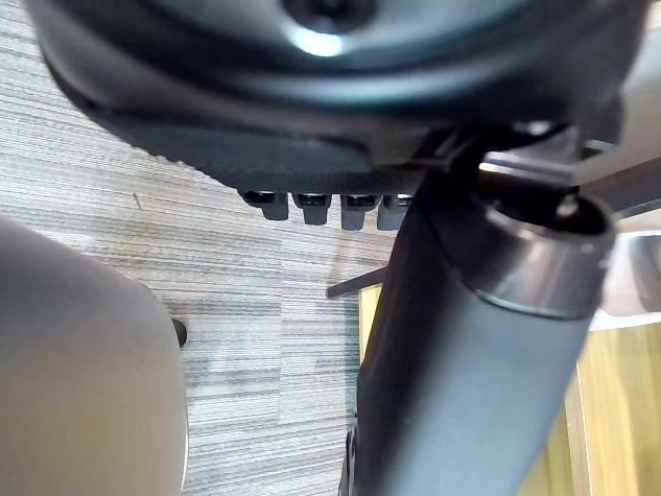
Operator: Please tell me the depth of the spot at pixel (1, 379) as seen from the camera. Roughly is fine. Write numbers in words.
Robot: Nine centimetres.
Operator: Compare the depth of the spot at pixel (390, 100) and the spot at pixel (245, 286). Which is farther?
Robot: The spot at pixel (245, 286).
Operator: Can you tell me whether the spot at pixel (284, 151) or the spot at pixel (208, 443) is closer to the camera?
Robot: The spot at pixel (284, 151).
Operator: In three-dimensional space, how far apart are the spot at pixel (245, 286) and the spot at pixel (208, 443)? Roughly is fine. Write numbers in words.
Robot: Twenty-seven centimetres.
